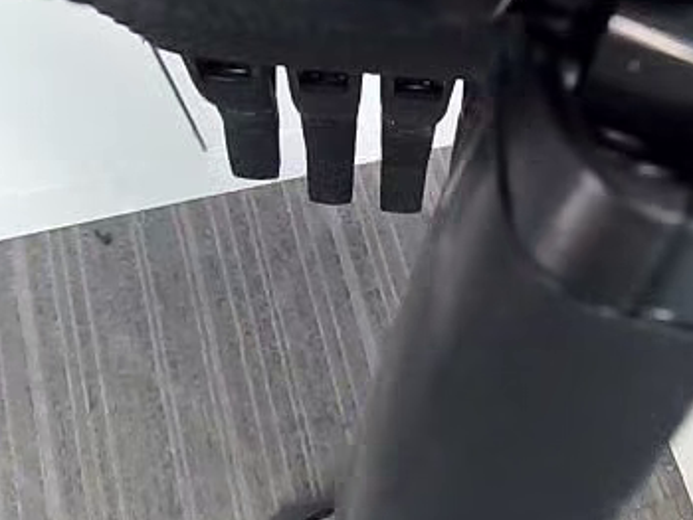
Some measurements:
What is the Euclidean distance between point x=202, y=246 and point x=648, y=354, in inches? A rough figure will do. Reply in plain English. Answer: Between point x=202, y=246 and point x=648, y=354, the distance is 25 inches.
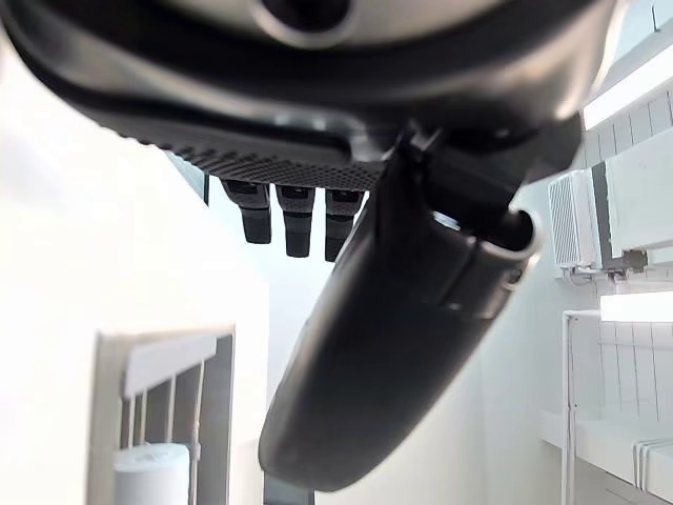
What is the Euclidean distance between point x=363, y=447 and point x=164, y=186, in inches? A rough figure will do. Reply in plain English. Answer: Between point x=363, y=447 and point x=164, y=186, the distance is 15 inches.
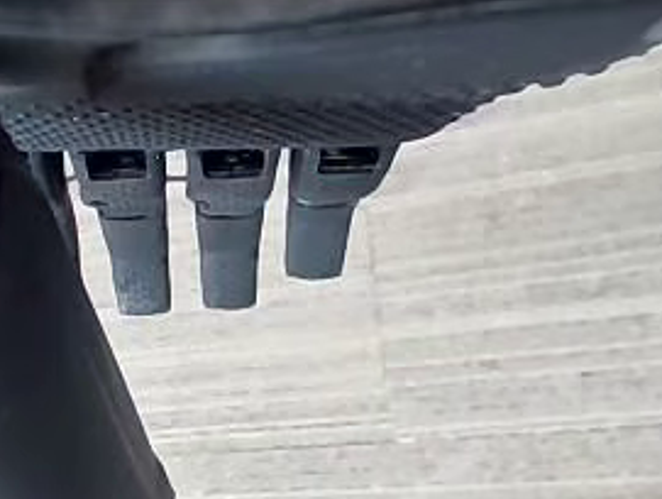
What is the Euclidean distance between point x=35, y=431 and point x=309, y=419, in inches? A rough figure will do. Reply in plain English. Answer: Between point x=35, y=431 and point x=309, y=419, the distance is 24 inches.
